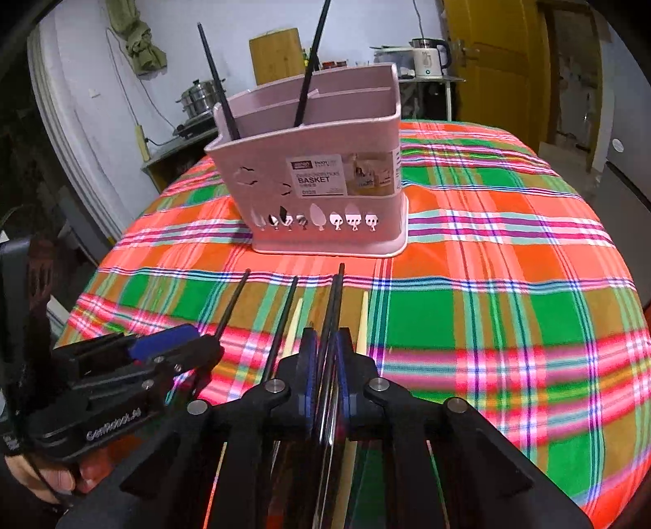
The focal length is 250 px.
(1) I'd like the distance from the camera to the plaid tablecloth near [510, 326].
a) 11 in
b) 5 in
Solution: b
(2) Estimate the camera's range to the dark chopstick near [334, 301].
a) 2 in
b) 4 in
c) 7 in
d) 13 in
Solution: c
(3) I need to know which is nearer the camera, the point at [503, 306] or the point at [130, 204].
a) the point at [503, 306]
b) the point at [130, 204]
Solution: a
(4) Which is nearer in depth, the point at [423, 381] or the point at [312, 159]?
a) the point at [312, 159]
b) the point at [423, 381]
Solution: b
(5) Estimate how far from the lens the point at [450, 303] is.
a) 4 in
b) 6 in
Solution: b
